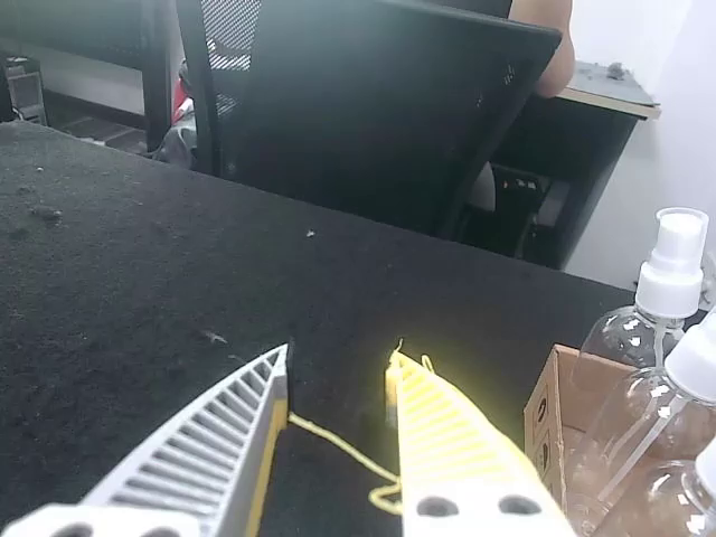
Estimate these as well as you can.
nearer of point 106,274 and point 84,74	point 106,274
larger camera distance point 104,48 or point 461,129	point 104,48
straight-line distance point 104,48 to point 84,74	149 millimeters
measured distance point 106,274 to point 448,18	515 millimeters
point 352,35 range from camera	664 millimeters
point 412,37 depth value	653 millimeters
depth at point 448,18	641 millimeters
point 412,37 / point 461,129 distance	146 millimeters
